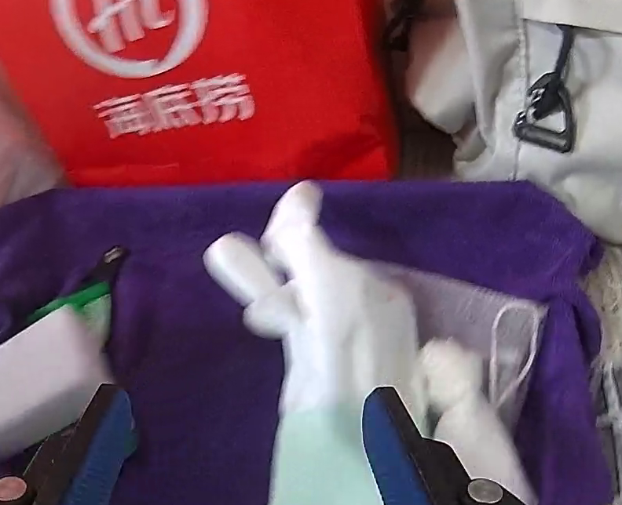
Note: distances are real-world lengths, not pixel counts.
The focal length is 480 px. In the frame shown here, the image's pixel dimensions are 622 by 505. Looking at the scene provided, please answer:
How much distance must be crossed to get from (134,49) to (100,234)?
0.14 metres

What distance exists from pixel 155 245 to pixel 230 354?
0.342 feet

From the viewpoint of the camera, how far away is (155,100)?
0.25 m

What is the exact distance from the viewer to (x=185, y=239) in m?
0.30

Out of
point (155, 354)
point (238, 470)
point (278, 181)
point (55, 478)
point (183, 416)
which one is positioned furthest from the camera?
point (278, 181)

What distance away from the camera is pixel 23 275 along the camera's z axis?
28.0 centimetres

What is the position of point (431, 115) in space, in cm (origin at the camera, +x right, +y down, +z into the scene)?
(6.8, -7.6, 25.7)

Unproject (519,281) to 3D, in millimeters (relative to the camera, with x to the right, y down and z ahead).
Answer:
(98, 12, 211)

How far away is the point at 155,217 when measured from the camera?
0.985 feet

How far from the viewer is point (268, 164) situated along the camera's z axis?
10.84 inches

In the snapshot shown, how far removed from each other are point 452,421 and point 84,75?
0.860ft

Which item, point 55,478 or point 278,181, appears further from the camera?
point 278,181

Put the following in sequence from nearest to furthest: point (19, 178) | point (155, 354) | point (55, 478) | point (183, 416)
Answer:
point (55, 478) → point (183, 416) → point (155, 354) → point (19, 178)

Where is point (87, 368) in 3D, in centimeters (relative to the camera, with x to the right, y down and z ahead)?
(-10.4, 5.4, 20.4)

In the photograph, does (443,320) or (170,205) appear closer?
(443,320)

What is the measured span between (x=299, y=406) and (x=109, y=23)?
212 mm

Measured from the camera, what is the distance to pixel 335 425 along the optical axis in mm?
173

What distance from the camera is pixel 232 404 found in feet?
0.72

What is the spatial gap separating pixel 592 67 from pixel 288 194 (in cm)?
16.5

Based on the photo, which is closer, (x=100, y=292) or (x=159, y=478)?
(x=159, y=478)

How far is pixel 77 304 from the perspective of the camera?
0.27 metres

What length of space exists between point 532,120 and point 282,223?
140mm

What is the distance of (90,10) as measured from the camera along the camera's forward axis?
213mm
